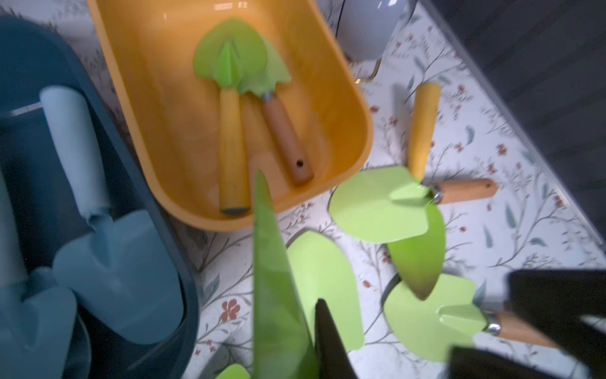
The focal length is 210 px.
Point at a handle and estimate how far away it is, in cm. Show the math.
Pixel: (289, 144)
Endpoints: (266, 93), (305, 182)
Span in pixels = √((305 - 266)² + (182 - 93)²) = 97 px
True span ≈ 8.9 cm
Depth = focal length × true span / span in pixels = 210 × 8.9 / 97 = 19.3 cm
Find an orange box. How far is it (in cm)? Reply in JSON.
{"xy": [152, 33], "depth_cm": 20.8}
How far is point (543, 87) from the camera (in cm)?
31.7
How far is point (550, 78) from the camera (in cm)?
30.7
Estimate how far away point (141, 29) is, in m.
0.199
